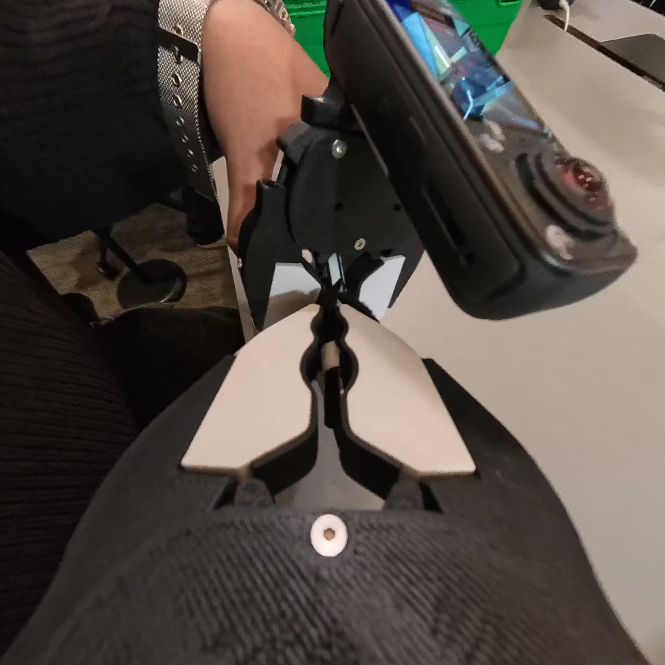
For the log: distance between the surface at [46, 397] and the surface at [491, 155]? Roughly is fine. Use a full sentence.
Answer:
The direct distance between the surface at [46, 397] and the surface at [491, 155] works out to 22 cm.
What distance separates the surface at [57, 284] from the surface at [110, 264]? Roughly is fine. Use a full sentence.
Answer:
The surface at [57, 284] and the surface at [110, 264] are 19 cm apart.
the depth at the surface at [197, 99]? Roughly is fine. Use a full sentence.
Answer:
In camera coordinates, the surface at [197, 99] has a depth of 14 cm.
